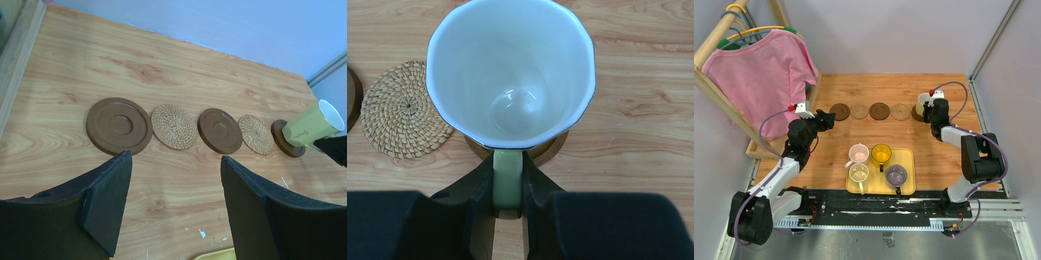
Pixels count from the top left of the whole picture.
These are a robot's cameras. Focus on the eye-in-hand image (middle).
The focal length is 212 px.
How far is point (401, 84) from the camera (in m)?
0.228
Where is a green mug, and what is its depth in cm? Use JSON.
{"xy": [510, 71], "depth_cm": 14.3}
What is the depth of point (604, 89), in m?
0.226
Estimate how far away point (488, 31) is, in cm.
11.9
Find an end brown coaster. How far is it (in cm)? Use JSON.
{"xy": [556, 149], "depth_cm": 20.6}
